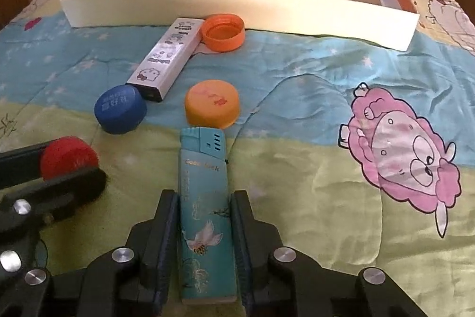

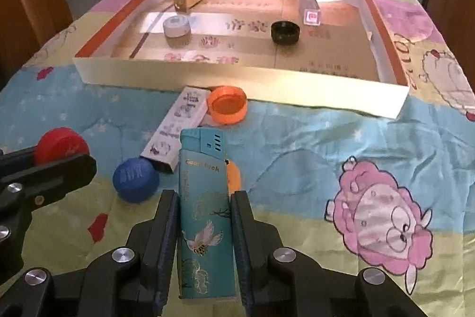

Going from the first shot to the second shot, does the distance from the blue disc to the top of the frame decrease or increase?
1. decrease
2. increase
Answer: 2
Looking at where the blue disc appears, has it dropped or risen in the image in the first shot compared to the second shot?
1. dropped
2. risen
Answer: 2
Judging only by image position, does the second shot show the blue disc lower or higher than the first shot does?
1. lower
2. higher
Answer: 1
